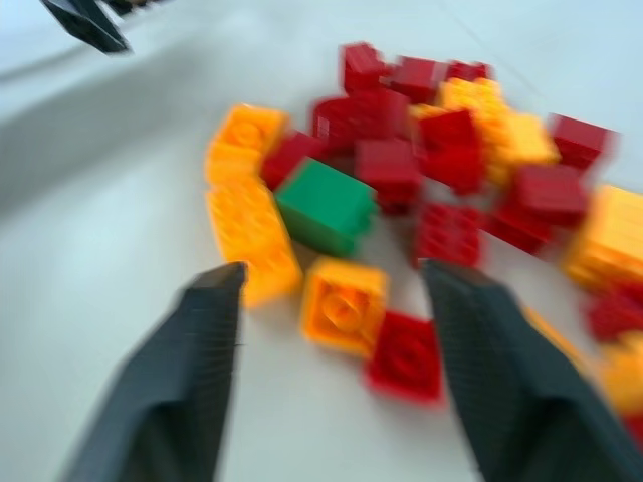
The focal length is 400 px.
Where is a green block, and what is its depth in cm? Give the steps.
Location: (327, 206)
Endpoints: (304, 244), (342, 173)
Size in pixels = sqrt((342 - 304)^2 + (244 - 173)^2) = 81 px
Actual size ≈ 3.9 cm
Distance from the camera = focal length * actual size / size in pixels = 400 * 3.9 / 81 = 19.3 cm
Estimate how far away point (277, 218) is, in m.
0.174
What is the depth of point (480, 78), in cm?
24.2
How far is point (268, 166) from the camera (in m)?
0.201
